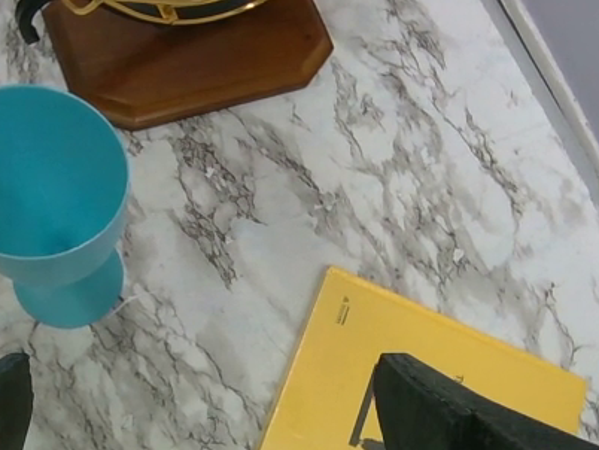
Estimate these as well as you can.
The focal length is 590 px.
gap between jaw tips and the yellow book at (322,437)? Use a full sentence. -> The Euclidean distance from the gripper fingertips to the yellow book at (322,437) is 26.8 cm.
